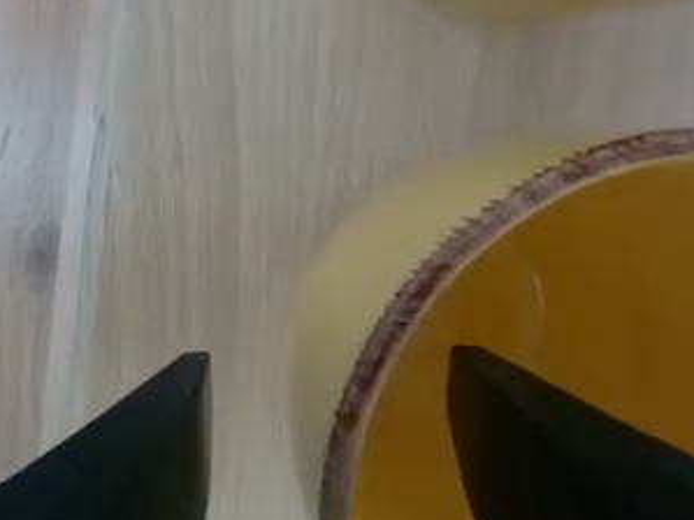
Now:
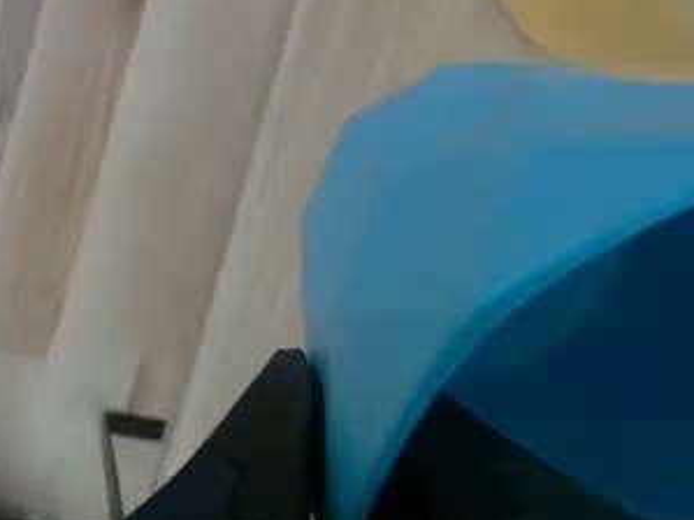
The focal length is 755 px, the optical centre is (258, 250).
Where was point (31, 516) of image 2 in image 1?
out of view
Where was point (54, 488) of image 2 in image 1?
out of view
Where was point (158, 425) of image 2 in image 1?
out of view
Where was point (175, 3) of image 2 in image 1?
[87, 275]
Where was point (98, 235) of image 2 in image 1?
out of view
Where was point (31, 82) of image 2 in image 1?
out of view
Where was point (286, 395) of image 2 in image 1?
on the gripper
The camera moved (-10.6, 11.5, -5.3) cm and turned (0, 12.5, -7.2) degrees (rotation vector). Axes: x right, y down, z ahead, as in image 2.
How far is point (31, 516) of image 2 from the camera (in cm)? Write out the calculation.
Same point in image 1: out of view, so can't triangulate
Depth by eye ~ 37.6 cm
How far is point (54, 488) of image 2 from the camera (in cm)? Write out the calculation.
Same point in image 1: out of view, so can't triangulate
Depth by eye ~ 37.8 cm
